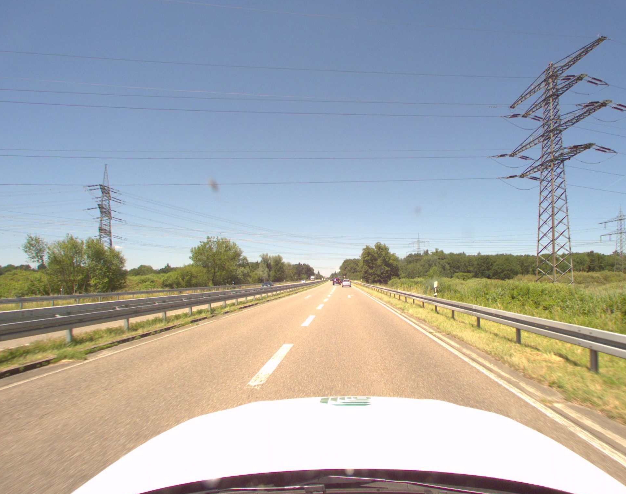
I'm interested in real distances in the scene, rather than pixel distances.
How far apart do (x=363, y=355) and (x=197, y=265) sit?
7267 cm

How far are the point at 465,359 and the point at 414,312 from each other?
735 centimetres

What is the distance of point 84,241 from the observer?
38780 mm

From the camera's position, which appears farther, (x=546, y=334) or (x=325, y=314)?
(x=325, y=314)

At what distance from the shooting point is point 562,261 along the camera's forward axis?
98.4ft

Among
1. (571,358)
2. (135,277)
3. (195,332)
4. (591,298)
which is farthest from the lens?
(135,277)

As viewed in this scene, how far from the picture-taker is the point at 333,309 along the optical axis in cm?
1584

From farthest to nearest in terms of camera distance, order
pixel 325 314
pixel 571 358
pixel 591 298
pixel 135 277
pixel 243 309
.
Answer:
pixel 135 277
pixel 591 298
pixel 243 309
pixel 325 314
pixel 571 358

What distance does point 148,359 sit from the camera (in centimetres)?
645

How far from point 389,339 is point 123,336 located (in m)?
7.02

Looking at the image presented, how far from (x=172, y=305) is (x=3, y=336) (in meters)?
5.88

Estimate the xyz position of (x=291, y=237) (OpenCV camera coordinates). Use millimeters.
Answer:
(-3386, -1581, 56980)

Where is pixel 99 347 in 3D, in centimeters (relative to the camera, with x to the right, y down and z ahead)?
(-486, 232, 759)

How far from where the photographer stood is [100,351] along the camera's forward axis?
7532 millimetres

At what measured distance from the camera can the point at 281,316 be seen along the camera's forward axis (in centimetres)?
1343

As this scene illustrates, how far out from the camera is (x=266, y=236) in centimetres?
5640

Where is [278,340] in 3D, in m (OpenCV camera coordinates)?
(-0.83, 2.34, 7.84)

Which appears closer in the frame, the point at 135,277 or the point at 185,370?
the point at 185,370

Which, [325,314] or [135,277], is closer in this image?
[325,314]

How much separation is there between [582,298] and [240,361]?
2508 centimetres

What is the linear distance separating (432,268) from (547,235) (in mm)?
12970

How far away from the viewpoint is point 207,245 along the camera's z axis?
2948 inches

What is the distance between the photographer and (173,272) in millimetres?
59016
